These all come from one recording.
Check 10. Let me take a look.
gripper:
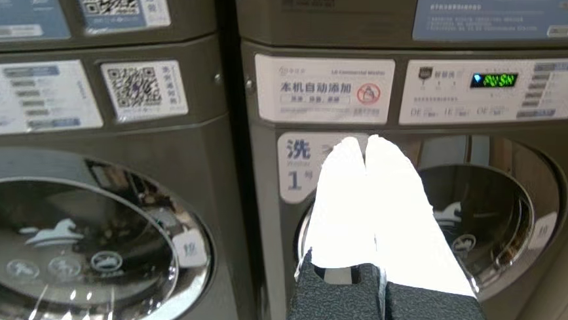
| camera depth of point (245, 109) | 69.8 cm |
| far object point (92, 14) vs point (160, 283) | point (160, 283) |
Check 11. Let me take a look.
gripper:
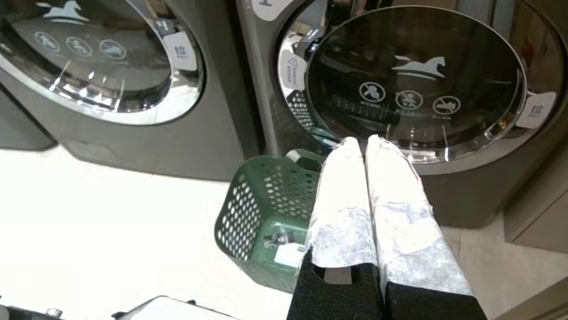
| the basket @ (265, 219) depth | 122.2 cm |
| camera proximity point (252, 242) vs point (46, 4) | point (46, 4) |
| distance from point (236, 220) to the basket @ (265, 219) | 18.1 cm |
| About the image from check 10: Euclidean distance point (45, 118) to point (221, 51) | 25.5 cm |
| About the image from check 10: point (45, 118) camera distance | 61.5 cm |
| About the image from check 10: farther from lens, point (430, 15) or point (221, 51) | point (221, 51) |
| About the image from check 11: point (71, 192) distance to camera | 137.9 cm |
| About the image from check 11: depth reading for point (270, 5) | 70.6 cm |
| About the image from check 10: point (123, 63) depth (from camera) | 57.8 cm |
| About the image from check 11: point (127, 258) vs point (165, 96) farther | point (127, 258) |
